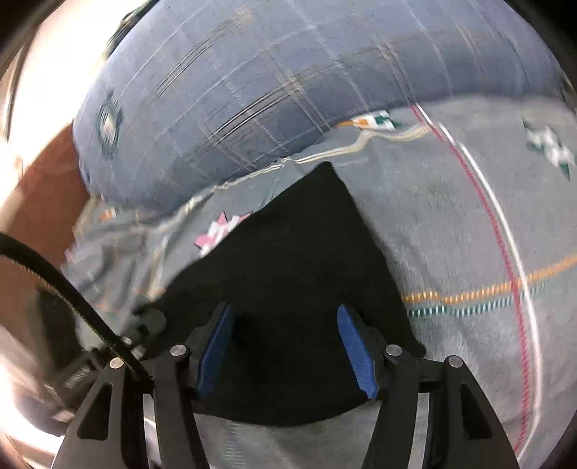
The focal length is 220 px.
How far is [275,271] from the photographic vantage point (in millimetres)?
134

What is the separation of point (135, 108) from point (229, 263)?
1.418 ft

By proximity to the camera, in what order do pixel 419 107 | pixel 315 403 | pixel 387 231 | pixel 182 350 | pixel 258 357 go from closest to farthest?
pixel 182 350
pixel 315 403
pixel 258 357
pixel 387 231
pixel 419 107

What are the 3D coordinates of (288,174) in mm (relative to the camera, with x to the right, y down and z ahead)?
(4, -98, 285)

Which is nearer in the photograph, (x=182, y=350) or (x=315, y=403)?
(x=182, y=350)

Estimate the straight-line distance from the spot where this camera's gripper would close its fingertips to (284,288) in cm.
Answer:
1.3

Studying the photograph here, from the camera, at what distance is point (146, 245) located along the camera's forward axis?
0.443 meters

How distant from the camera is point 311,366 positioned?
4.11 inches

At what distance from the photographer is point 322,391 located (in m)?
0.097

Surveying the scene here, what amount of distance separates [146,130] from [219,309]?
434 mm

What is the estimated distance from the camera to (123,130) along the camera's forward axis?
1.129ft

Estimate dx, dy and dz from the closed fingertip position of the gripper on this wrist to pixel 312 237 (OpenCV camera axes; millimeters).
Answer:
(16, -43, 7)

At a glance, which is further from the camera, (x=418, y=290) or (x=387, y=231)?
(x=387, y=231)

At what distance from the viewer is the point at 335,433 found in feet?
0.351

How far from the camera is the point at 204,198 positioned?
1.270 feet

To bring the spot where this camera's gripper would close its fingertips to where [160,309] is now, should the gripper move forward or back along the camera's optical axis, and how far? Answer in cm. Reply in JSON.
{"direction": "forward", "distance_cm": 2.7}

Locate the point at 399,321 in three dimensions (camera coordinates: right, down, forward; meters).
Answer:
(0.060, 0.039, 0.102)

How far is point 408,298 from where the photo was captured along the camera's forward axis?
0.126 metres

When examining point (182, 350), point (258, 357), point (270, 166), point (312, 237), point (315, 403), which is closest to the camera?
point (182, 350)

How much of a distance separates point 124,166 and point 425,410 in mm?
638

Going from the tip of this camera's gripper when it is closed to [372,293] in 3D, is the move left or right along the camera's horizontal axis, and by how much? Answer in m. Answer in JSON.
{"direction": "right", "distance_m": 0.045}

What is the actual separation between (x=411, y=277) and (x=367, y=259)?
44mm

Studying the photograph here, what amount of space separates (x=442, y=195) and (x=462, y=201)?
0.020 meters

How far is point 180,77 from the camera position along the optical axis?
0.267 m

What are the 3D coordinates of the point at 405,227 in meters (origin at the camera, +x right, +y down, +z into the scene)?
(0.095, -0.017, 0.158)

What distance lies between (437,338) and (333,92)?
1.066 ft
